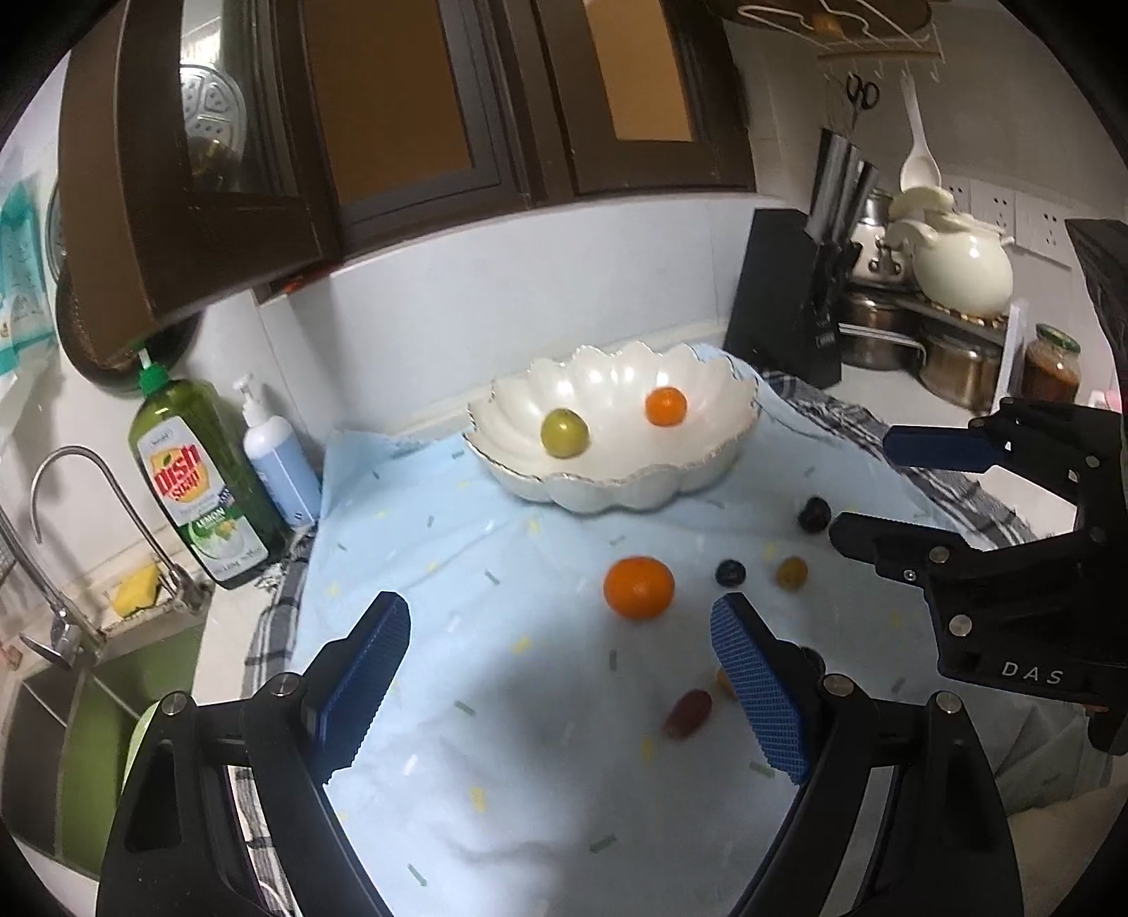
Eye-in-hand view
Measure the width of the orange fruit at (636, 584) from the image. Best guess: 0.045m.
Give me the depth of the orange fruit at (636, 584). The depth is 0.261m.
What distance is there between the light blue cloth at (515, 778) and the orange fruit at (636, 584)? It comes to 0.138m.
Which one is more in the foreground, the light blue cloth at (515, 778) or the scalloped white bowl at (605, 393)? Looks like the light blue cloth.
